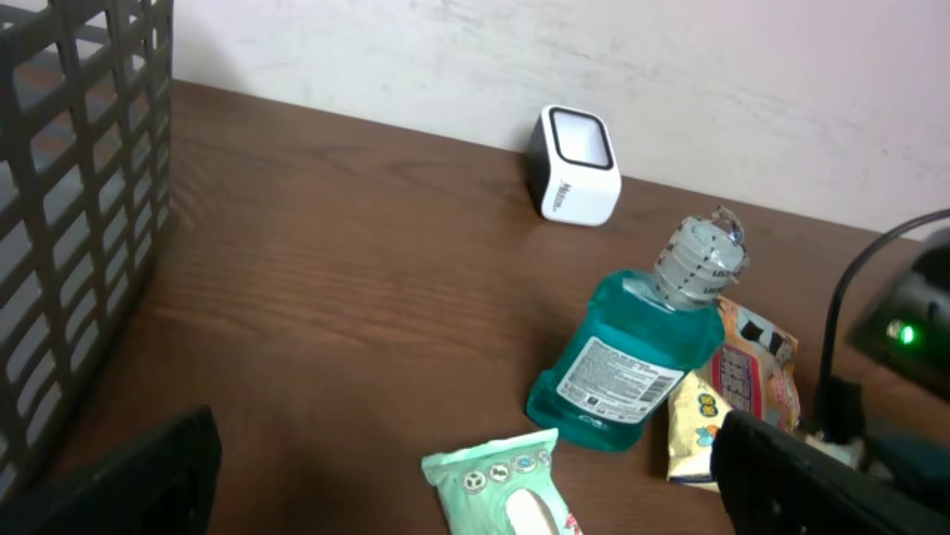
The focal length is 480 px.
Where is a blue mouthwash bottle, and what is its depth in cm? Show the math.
Location: (650, 333)
Endpoints: (598, 285), (692, 369)
Size in pixels = sqrt((692 - 598)^2 + (369 - 285)^2) = 126 px
True size: about 7.1 cm
Distance from the camera = focal length * true size / size in pixels = 480 * 7.1 / 126 = 27.0 cm
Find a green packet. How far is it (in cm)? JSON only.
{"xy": [499, 497], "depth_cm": 25.3}
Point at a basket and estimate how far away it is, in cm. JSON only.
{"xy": [57, 294], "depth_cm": 18.9}
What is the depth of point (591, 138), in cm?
54.2
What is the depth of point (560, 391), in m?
0.307
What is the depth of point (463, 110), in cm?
59.1
